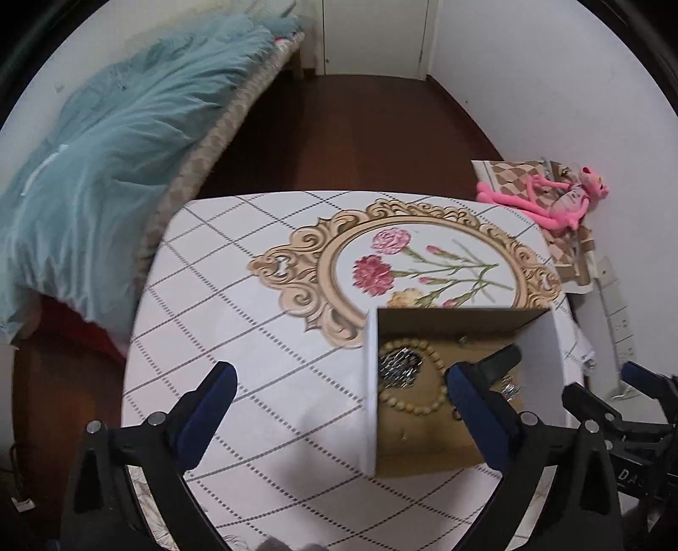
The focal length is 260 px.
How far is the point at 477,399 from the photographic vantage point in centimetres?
8.2

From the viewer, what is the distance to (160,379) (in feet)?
0.712

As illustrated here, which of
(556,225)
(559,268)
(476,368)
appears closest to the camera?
(476,368)

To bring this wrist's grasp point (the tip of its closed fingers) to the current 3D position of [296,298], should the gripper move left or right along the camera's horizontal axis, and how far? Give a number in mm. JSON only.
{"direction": "left", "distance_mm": 44}

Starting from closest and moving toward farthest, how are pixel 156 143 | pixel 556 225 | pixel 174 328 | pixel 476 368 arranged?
pixel 476 368 < pixel 174 328 < pixel 156 143 < pixel 556 225

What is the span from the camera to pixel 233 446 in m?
0.194

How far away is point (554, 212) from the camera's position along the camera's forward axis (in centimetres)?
58.2

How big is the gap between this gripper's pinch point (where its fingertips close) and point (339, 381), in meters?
0.108

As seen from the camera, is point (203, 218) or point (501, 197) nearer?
point (203, 218)

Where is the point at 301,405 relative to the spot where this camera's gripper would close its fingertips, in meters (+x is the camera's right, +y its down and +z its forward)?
(-0.035, 0.071, 0.085)

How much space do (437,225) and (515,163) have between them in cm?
74.7

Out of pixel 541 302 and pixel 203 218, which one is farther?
pixel 203 218

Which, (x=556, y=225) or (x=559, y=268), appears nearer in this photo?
(x=559, y=268)

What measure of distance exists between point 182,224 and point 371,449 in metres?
0.350

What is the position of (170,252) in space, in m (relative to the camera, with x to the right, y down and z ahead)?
(-0.225, -0.047, 0.287)

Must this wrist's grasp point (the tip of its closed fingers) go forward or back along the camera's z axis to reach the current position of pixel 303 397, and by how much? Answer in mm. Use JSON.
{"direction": "forward", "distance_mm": 88}

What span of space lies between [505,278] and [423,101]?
1.744 metres

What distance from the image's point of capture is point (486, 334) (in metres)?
0.237

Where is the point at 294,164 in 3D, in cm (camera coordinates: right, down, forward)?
(-19.8, -53.2, 101.9)

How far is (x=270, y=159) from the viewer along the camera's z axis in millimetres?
1041

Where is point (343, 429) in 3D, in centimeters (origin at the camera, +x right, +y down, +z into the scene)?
(0.2, 12.4, 20.6)

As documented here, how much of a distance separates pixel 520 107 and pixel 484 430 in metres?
1.320

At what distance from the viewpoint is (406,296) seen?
264 mm

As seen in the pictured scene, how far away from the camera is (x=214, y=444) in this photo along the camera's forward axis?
19.3cm

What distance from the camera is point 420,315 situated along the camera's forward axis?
195 mm

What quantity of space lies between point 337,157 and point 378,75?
139.1cm

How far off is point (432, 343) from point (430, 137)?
1.322 meters
